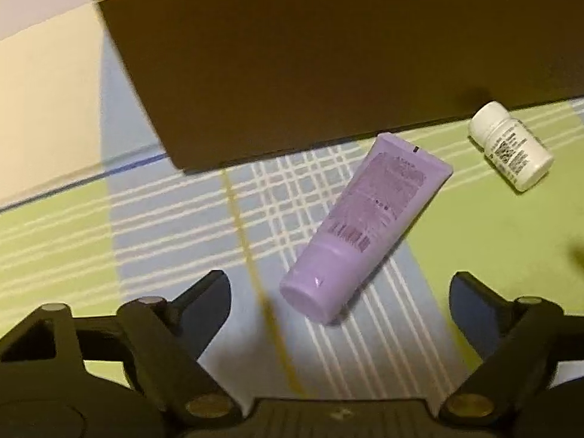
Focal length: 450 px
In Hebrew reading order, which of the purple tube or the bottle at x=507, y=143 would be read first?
the bottle
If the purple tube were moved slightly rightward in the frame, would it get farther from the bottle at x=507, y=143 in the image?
no
